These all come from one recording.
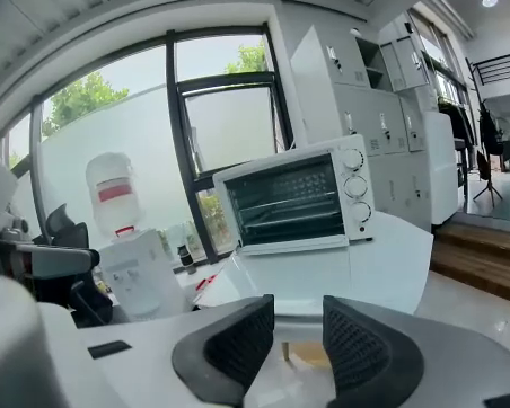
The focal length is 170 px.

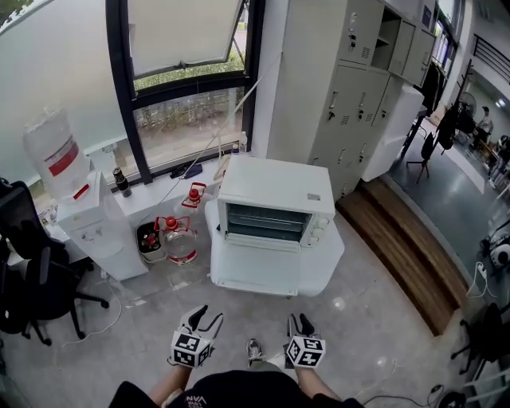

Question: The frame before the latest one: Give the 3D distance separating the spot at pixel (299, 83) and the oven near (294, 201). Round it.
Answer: Approximately 43 inches.

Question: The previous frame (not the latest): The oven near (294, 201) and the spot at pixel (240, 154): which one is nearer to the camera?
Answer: Closer: the oven near (294, 201)

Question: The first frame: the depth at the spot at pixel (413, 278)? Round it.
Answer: Roughly 8 inches from the viewpoint.

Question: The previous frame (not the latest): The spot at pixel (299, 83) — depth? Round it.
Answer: The spot at pixel (299, 83) sits about 43 inches away.

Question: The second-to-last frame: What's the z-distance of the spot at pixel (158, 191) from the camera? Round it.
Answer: Approximately 56 inches.

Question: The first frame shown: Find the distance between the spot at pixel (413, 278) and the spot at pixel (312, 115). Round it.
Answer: 45 inches

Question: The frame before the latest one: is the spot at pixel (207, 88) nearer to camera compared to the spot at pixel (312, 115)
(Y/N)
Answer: N

